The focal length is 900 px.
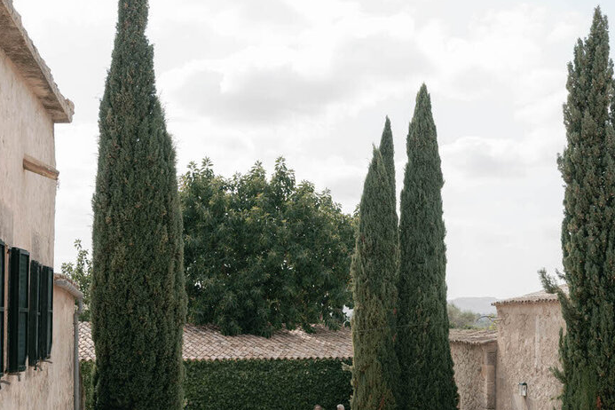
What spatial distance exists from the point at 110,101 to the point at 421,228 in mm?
9114

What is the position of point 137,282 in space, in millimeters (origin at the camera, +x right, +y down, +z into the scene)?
(-2891, 1320, 15222)

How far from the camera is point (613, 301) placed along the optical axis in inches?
536

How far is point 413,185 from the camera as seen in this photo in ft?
72.3

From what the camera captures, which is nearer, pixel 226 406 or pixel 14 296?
pixel 14 296

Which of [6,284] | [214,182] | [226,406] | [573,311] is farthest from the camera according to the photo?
[214,182]

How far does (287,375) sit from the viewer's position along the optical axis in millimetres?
25809

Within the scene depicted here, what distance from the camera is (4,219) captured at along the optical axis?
632cm

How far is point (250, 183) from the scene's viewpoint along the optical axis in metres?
35.1

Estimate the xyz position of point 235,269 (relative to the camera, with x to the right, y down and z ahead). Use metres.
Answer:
(-2.70, 2.42, 33.66)

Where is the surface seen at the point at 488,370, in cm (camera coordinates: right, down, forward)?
(424, 388, 2081)

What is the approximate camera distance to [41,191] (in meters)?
8.42

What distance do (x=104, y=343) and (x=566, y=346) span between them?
25.3ft

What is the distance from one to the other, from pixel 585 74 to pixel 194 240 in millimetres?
21344

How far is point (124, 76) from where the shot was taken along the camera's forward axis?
51.5 feet

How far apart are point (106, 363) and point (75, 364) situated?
9.24ft

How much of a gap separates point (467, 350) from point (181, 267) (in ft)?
31.1

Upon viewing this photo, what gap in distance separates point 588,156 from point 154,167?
7154 mm

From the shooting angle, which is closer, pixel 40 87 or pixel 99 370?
pixel 40 87

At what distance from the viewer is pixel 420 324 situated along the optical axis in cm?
2140

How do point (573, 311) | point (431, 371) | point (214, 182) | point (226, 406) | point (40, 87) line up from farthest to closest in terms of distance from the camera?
point (214, 182) > point (226, 406) > point (431, 371) > point (573, 311) > point (40, 87)

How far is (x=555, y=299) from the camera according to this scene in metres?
16.8

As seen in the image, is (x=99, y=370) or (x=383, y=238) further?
(x=383, y=238)
